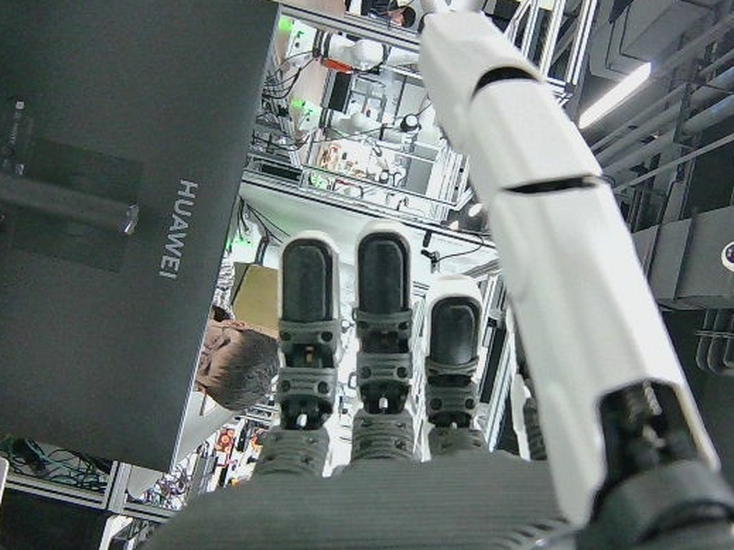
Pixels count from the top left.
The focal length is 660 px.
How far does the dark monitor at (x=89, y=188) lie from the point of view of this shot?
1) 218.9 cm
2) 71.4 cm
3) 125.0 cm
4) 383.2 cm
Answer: 2) 71.4 cm
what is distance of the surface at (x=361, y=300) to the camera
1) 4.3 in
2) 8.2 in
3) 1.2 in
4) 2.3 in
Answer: 2) 8.2 in
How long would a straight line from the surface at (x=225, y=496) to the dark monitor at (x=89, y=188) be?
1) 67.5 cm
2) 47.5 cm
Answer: 1) 67.5 cm
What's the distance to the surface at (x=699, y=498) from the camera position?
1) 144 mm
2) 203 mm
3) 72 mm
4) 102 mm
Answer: 3) 72 mm
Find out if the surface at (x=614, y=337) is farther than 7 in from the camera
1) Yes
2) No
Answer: 2) No
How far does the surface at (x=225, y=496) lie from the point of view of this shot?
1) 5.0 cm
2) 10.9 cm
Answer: 2) 10.9 cm
